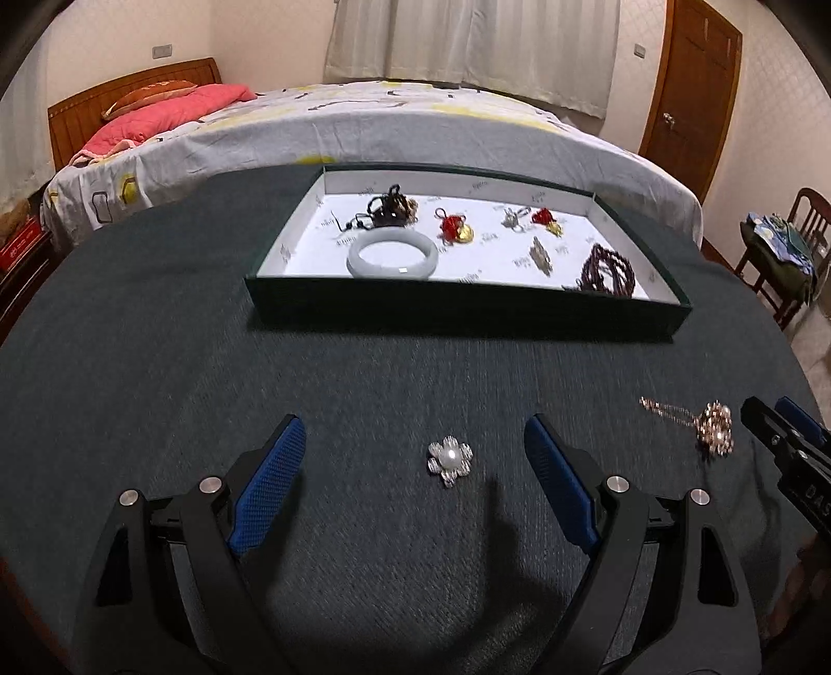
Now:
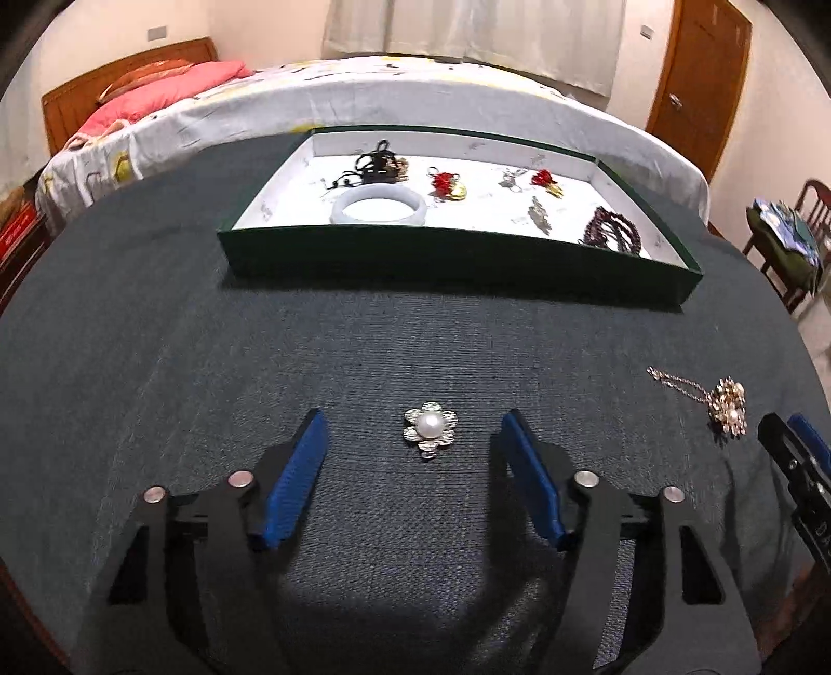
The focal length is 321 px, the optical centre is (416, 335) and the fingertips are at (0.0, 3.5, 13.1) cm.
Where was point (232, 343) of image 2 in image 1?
[263, 384]
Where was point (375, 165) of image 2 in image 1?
[386, 208]
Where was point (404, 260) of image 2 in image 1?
[420, 309]
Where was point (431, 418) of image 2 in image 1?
[450, 452]
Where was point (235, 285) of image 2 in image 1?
[261, 327]
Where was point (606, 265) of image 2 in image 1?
[602, 306]
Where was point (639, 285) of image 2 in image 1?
[633, 321]
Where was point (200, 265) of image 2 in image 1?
[223, 304]
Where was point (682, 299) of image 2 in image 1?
[673, 330]
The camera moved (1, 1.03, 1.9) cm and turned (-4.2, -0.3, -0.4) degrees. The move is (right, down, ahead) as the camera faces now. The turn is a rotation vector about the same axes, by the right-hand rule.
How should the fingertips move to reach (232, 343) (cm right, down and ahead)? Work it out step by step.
In image 1: (263, 384)
Lens distortion: too large to triangulate
Depth: about 14.3 cm
Right of the camera: about -9.3 cm
Down from the camera: about 0.4 cm
Offset = (right, down, depth) - fingertips = (-9.3, 0.4, 14.3) - (0.0, 3.5, 13.1) = (-9.3, -3.1, 1.2) cm
Is that point where the fingertips would close? no
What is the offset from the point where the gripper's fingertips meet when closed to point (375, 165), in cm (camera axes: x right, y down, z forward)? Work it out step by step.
In image 1: (386, 208)
Lens distortion: too large to triangulate
Depth: about 24.3 cm
Right of the camera: about -3.4 cm
Down from the camera: about -14.4 cm
Offset = (right, down, depth) - fingertips = (-3.4, -14.4, 24.3) - (0.0, 3.5, 13.1) = (-3.4, -17.9, 11.2) cm
Is that point where the fingertips would close? no
